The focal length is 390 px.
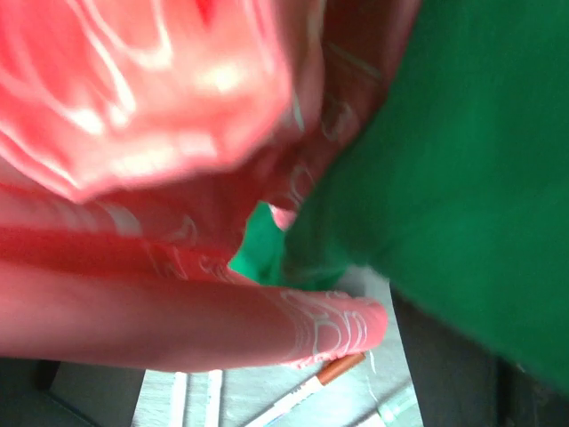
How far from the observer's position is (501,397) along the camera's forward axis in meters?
0.074

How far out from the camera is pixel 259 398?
12.66 inches

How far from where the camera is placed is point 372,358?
1.016 feet

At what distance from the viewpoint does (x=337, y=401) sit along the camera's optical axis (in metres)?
0.309

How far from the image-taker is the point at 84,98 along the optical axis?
67mm

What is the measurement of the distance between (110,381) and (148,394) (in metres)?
0.275

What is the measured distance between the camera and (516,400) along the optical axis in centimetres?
7.0

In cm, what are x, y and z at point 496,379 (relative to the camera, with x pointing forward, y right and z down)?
(7.6, 4.3, 3.3)

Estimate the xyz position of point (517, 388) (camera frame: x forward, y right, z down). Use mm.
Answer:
(69, 43, 32)

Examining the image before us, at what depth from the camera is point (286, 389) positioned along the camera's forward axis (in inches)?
12.54

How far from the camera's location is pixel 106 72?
0.215ft

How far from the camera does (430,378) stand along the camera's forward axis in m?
0.109

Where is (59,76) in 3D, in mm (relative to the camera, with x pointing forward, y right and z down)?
(65, -39, -23)
